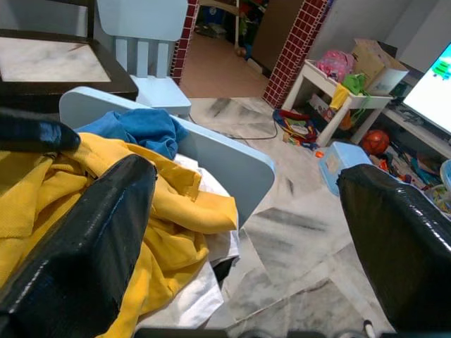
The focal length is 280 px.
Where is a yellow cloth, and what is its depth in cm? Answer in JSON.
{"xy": [342, 91], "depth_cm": 168.7}
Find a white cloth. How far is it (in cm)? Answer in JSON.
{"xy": [194, 304], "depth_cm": 27.4}
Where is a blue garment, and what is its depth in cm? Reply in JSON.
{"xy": [149, 128], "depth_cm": 40.7}
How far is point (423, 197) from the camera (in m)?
0.07
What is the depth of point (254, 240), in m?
1.15
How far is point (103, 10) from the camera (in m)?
1.06
